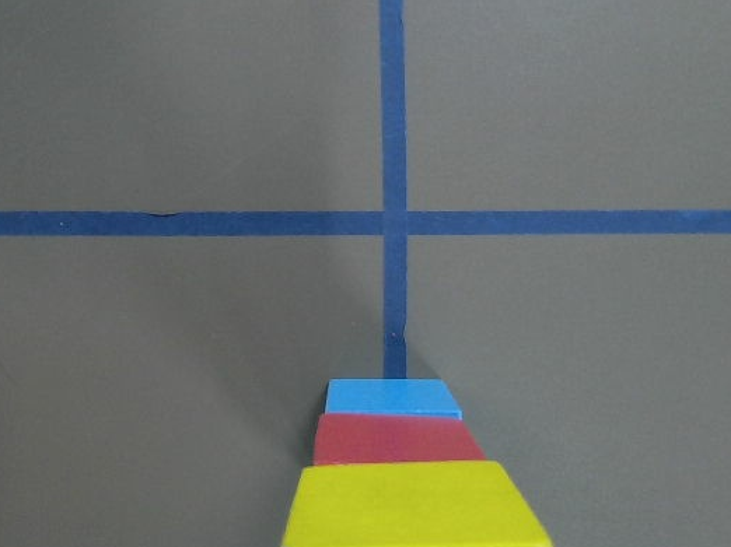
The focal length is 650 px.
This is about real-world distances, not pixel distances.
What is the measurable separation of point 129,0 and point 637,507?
0.993 ft

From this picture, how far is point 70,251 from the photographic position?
0.268 meters

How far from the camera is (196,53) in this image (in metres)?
0.264

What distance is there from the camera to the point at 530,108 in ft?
0.887

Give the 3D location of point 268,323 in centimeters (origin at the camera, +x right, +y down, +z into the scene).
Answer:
(-4.1, 2.1, 27.3)

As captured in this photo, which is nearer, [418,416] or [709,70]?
[418,416]

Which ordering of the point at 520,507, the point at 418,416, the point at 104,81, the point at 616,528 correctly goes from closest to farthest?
the point at 520,507 → the point at 418,416 → the point at 104,81 → the point at 616,528

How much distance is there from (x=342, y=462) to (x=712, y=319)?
18.4cm

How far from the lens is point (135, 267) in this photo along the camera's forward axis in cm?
27.0

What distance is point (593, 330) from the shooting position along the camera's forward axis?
0.278m

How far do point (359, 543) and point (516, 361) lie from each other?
0.535 ft

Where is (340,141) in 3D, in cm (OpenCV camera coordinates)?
(-1.0, -5.5, 26.9)

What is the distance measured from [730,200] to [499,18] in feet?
0.409

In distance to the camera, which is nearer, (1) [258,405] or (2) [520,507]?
(2) [520,507]

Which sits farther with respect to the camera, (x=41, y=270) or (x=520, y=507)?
(x=41, y=270)

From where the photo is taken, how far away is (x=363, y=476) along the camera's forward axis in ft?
0.521

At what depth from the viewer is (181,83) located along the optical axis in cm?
26.5

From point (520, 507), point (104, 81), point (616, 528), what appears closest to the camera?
point (520, 507)

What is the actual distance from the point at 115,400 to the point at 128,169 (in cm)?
9.7

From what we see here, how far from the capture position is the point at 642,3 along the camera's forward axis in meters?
0.269

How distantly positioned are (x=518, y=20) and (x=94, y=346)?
22.2 centimetres

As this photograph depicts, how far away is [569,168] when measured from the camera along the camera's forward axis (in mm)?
273

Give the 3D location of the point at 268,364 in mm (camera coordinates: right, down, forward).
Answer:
(-41, 38, 275)
